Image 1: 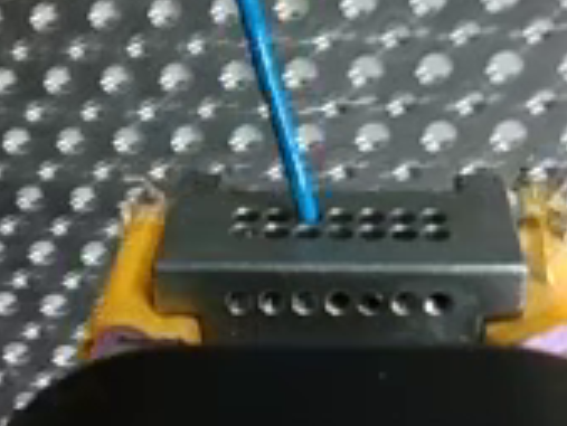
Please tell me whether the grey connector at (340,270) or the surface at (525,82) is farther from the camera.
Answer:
Looks like the surface at (525,82).
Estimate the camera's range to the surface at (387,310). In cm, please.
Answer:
The camera is 11.9 centimeters from the surface at (387,310).
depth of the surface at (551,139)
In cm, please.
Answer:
It's about 28.0 centimeters away.
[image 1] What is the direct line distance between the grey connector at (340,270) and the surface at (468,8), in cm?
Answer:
Estimated: 17.4 centimeters.
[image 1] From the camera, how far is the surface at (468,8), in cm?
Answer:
Maybe 27.3 centimeters.
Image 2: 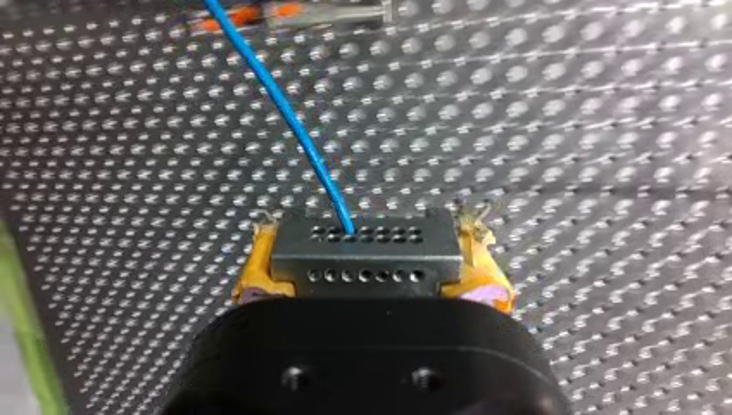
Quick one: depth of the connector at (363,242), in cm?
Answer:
Depth: 12.2 centimeters.
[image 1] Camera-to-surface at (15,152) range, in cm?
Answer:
It's roughly 33.9 centimeters from the lens.
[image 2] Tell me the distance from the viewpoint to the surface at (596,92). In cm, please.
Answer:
The camera is 29.1 centimeters from the surface at (596,92).
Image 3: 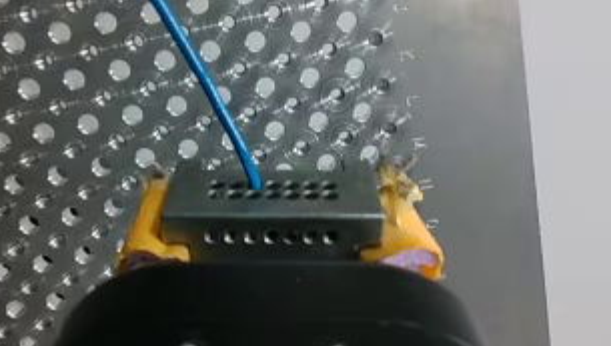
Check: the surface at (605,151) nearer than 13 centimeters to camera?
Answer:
No
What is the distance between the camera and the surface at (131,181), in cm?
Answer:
The camera is 27.4 centimeters from the surface at (131,181).
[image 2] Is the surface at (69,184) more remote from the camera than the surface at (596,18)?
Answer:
Yes
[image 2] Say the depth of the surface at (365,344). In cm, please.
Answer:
About 7.8 centimeters.
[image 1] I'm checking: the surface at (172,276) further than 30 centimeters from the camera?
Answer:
No
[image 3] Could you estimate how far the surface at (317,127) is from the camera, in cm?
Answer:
Roughly 27.2 centimeters from the viewpoint.
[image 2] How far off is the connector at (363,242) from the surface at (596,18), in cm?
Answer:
They're about 22.8 centimeters apart.
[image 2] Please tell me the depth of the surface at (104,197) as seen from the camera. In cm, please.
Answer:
Roughly 43.0 centimeters from the viewpoint.
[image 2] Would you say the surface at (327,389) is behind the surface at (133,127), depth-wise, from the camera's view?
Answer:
No
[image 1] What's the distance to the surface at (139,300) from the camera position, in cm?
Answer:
12.4 centimeters.
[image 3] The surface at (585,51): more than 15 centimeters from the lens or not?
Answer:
Yes
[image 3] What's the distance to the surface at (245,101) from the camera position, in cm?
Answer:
About 26.6 centimeters from the camera.
